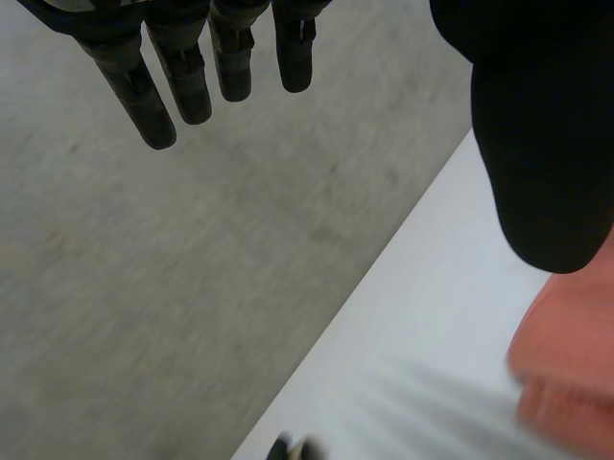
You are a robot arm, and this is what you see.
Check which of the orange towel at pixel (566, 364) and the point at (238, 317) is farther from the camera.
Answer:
the point at (238, 317)
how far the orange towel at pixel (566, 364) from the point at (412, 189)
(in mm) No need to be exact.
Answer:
about 521 millimeters
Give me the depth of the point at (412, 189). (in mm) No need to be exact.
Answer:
about 736 millimeters
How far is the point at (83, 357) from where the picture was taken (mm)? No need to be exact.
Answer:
about 538 millimeters
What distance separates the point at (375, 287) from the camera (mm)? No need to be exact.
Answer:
about 599 millimeters
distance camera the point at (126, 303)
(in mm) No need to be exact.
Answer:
about 563 millimeters
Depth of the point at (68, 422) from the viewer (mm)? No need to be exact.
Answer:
about 524 millimeters
